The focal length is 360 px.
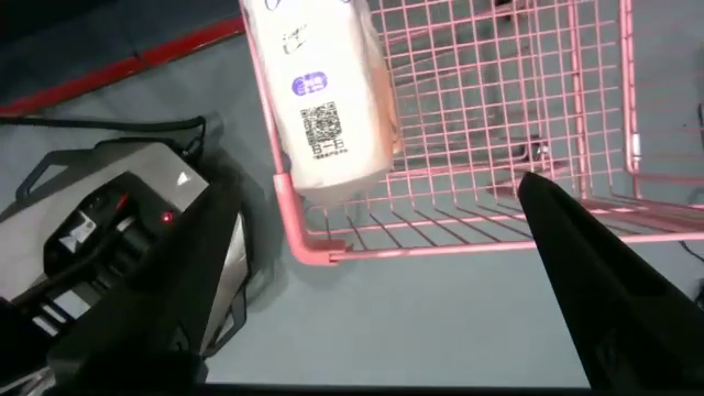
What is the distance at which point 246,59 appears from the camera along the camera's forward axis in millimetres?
914

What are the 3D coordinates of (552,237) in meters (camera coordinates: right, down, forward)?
(0.058, 0.011, 0.101)

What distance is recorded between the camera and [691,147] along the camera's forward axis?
94.9 cm

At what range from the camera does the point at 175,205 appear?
803 mm

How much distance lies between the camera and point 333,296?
1.035 meters

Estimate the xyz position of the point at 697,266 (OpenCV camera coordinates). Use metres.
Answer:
(1.003, 0.189, 1.020)

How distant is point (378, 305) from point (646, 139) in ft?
2.761

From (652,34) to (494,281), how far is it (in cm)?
73.9

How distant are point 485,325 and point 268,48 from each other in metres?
1.024

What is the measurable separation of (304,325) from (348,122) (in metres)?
0.917

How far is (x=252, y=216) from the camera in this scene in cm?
99.4

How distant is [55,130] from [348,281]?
878 millimetres

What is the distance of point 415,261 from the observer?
1.006 metres

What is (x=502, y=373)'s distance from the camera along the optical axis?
107.3 centimetres

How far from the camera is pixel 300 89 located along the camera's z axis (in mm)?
249

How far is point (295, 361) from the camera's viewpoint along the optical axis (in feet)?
3.569

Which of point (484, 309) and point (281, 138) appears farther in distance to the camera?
point (484, 309)

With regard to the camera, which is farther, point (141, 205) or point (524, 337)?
point (524, 337)

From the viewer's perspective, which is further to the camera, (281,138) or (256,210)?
(256,210)

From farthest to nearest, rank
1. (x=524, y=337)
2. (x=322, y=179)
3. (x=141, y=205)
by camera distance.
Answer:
(x=524, y=337) > (x=141, y=205) > (x=322, y=179)

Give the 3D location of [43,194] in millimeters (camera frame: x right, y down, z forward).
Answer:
(-672, -13, 815)

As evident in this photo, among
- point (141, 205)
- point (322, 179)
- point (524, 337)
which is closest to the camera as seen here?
point (322, 179)

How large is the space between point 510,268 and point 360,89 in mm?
920
